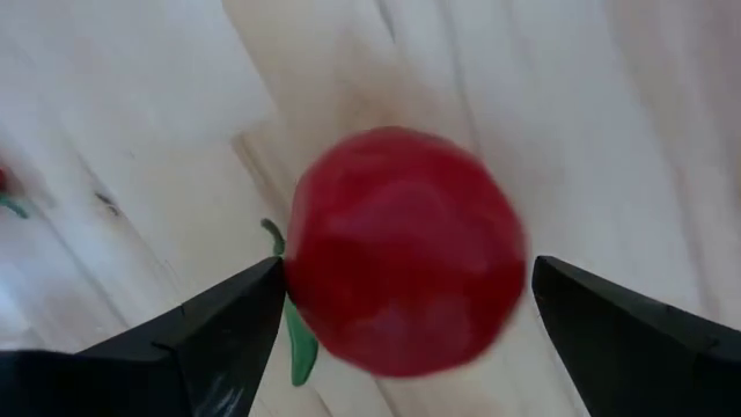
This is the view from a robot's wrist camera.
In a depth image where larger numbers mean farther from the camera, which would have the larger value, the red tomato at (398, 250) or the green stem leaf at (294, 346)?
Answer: the green stem leaf
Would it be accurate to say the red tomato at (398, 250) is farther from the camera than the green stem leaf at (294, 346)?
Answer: no
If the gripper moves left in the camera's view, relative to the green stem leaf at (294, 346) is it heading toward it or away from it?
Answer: toward it
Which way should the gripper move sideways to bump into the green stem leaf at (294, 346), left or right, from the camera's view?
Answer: left
